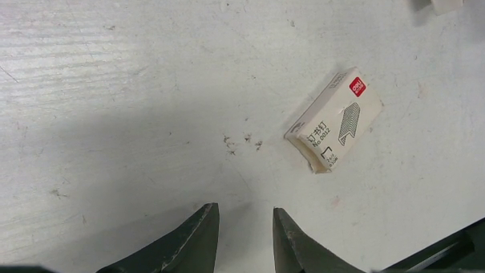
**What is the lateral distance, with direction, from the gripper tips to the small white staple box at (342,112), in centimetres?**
right: 5.1

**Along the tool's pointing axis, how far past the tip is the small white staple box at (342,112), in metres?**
0.052

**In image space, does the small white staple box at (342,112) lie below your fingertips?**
no

